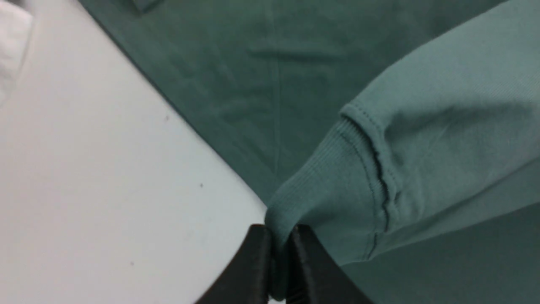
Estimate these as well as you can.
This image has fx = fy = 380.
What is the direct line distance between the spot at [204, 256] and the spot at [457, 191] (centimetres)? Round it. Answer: About 24 cm.
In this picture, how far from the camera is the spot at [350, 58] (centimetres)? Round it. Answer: The depth is 31 cm.
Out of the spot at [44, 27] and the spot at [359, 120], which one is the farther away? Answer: The more distant is the spot at [44, 27].
